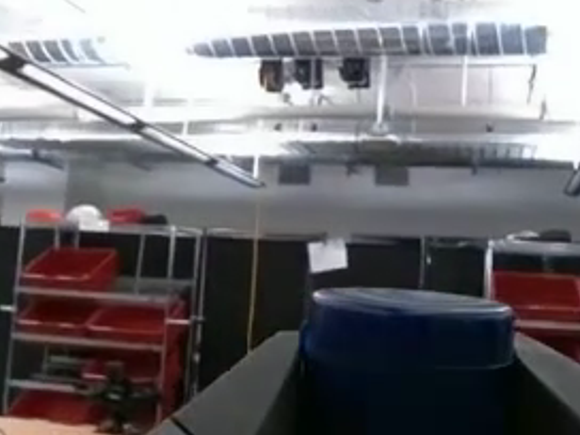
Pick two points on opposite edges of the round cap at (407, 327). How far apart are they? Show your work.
Actual size ≈ 2.9 cm
Endpoints: (308, 324), (513, 332)
Size in pixels = sqrt((513 - 308)^2 + (332 - 324)^2) = 205 px
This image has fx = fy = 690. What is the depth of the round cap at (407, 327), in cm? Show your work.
Distance = focal length * actual size / size in pixels = 690 * 2.9 / 205 = 9.8 cm
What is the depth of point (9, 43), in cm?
371.1
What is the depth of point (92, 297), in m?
4.858
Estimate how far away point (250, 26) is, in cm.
372.9
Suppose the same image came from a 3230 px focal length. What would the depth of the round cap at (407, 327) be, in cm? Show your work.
Distance = focal length * actual size / size in pixels = 3230 * 2.9 / 205 = 45.7 cm
